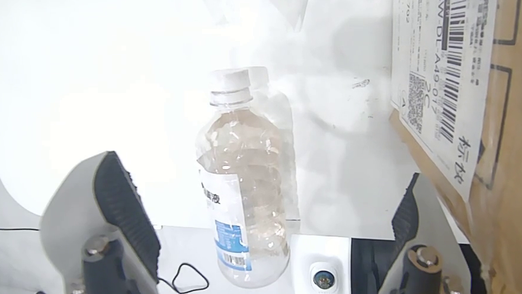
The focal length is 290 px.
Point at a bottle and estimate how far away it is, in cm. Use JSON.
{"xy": [239, 145], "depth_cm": 21.6}
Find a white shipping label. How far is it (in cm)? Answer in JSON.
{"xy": [221, 188], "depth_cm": 20.7}
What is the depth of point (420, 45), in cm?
12.7
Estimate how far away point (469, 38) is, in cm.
8.1
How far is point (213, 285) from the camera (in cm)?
121.4
